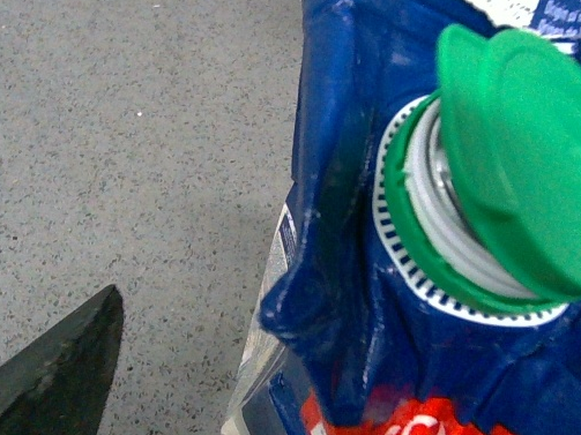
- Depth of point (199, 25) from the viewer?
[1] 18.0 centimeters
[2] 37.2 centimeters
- 2
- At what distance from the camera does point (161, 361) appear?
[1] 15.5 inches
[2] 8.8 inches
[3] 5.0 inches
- 2
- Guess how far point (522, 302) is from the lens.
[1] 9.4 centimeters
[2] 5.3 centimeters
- 2
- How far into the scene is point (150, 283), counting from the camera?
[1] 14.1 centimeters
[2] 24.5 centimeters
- 2
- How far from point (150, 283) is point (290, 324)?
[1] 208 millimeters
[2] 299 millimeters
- 1
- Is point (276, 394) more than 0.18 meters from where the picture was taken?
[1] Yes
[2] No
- 2
